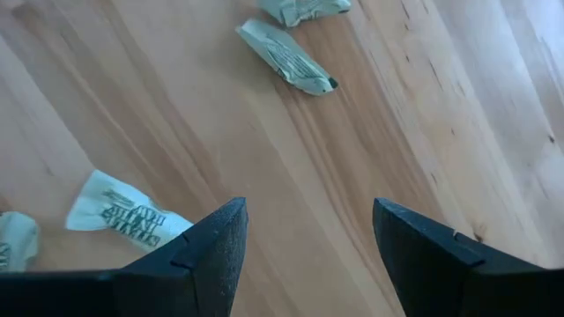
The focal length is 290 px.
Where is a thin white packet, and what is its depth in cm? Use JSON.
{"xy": [270, 42], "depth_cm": 15.7}
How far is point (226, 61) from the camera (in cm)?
16.0
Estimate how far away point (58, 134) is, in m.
0.15
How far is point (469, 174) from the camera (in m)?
0.20
